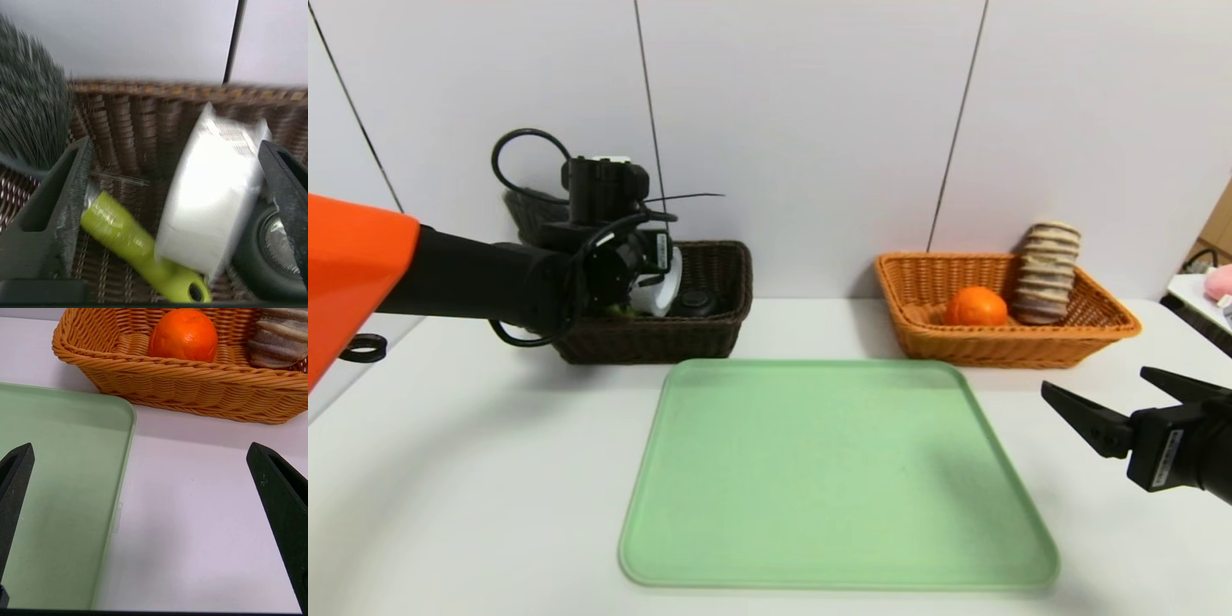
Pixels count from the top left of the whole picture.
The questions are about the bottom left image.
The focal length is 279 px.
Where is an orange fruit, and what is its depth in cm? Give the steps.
Location: (183, 334)
Edges: (153, 330), (217, 337)
Span in the image = √((217 − 153)² + (337 − 330)²) = 64 px
Real span ≈ 6.7 cm
Distance = focal length × real span / span in the image = 279 × 6.7 / 64 = 29.2 cm
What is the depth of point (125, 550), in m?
0.243
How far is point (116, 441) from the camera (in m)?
0.305
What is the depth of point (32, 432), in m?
0.317
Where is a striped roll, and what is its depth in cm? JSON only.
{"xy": [284, 333], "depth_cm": 29.6}
